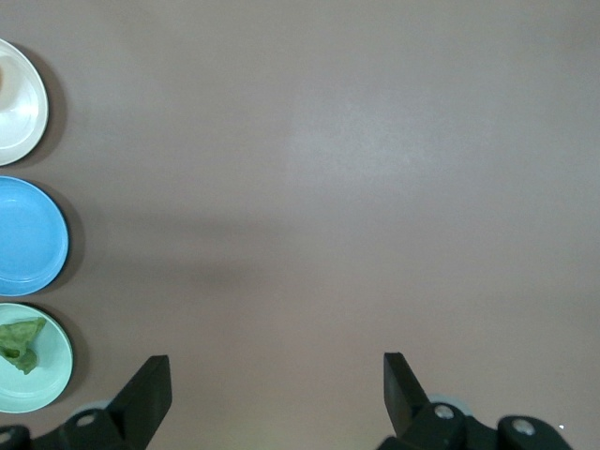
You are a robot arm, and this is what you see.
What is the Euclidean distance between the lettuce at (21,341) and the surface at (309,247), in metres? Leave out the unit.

0.492

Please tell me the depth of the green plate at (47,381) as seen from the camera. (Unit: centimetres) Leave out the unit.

63.3

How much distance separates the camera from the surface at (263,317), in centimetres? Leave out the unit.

63.7

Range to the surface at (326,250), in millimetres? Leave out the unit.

623

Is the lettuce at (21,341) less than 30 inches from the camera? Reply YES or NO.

YES.

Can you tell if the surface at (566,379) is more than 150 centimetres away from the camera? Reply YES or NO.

NO.

